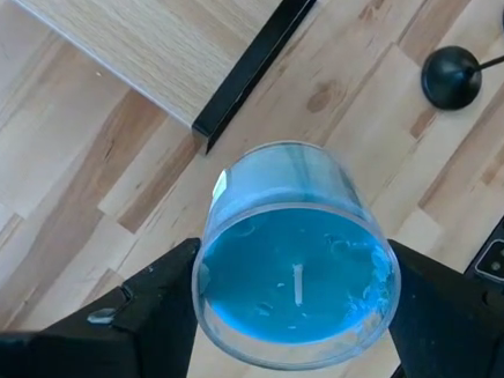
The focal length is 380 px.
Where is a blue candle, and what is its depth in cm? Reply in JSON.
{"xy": [294, 256], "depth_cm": 9.1}
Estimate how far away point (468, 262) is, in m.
0.422
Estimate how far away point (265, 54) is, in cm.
19.9
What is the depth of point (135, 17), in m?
0.220
